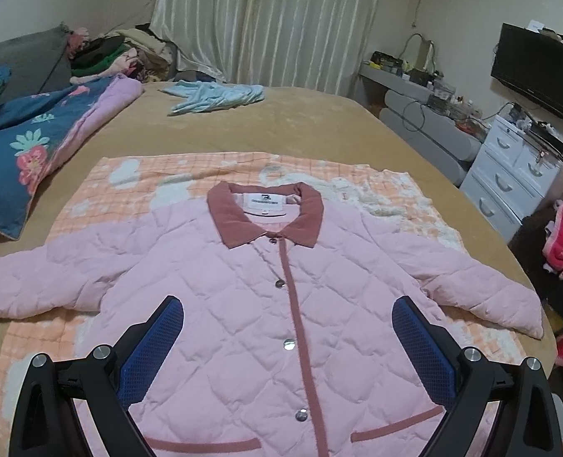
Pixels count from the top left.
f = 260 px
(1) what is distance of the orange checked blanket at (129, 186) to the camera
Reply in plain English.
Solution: It's about 54.8 cm away.
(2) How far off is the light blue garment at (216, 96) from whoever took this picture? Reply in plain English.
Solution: Estimated at 103.7 cm.
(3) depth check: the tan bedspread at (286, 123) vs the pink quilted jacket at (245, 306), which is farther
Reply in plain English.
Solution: The tan bedspread, by depth.
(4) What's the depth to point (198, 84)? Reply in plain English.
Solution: 123.7 cm.
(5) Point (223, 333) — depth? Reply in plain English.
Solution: 30.8 cm from the camera.
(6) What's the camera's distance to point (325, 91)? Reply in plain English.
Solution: Somewhere near 257.2 cm.
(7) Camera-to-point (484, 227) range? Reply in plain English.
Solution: 64.5 cm from the camera.
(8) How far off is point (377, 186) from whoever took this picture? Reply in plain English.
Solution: It's roughly 68.6 cm from the lens.
